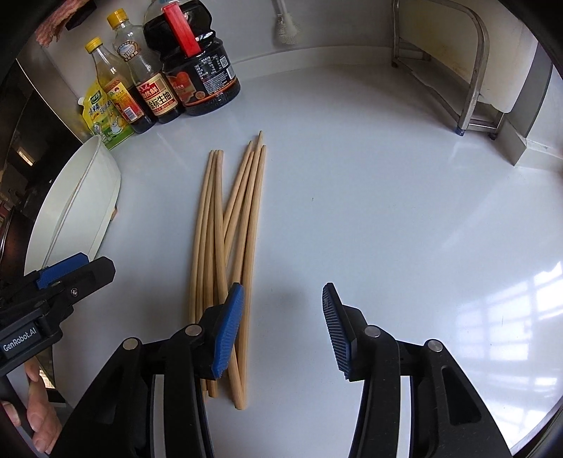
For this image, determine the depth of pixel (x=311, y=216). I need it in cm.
17.0 centimetres.
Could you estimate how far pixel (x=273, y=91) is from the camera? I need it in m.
0.271 metres.
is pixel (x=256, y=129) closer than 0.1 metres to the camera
Nope.
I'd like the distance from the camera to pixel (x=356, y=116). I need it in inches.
8.3 inches.
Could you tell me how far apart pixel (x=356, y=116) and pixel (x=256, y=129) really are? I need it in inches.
4.7 inches.
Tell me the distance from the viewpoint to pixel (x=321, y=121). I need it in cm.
21.7 centimetres.
